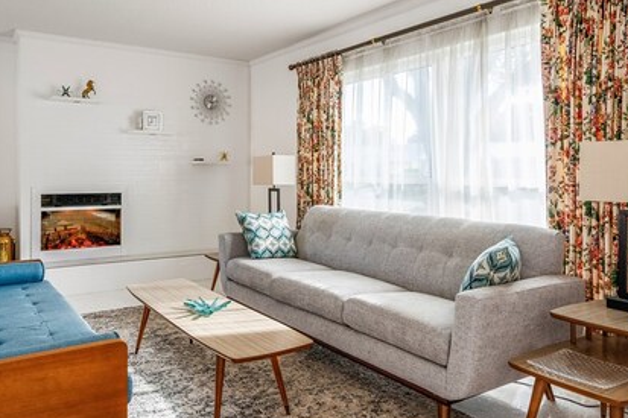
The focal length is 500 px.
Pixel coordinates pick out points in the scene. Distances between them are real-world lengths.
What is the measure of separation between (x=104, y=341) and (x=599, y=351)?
2.20 meters

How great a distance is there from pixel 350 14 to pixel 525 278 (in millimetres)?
2601

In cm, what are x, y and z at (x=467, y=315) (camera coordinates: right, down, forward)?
(68, 47, 238)

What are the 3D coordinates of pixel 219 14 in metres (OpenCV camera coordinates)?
(-0.81, -1.66, 4.14)

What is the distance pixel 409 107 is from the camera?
4.10 m

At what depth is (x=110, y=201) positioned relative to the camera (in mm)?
5118

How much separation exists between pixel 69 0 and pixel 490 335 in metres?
3.69

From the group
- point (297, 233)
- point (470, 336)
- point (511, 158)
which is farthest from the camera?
point (297, 233)

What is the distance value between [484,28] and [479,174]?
3.26 feet

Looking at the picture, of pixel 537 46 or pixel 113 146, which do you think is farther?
pixel 113 146

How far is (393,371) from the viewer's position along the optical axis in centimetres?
273

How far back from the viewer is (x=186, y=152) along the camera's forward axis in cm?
569

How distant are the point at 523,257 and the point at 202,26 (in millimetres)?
3313

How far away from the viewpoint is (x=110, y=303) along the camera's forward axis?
4.46 meters

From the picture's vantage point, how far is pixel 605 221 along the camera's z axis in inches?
113

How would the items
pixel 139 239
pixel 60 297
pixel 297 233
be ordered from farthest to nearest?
pixel 139 239 > pixel 297 233 > pixel 60 297

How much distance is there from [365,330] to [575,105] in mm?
1724

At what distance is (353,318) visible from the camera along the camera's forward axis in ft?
9.61

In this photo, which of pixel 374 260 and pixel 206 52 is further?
pixel 206 52

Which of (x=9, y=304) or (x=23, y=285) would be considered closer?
(x=9, y=304)

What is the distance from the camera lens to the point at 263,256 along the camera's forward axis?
4227 millimetres

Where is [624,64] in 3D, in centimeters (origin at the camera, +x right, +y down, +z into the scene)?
(161, -76, 278)

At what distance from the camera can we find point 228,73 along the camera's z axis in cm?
597
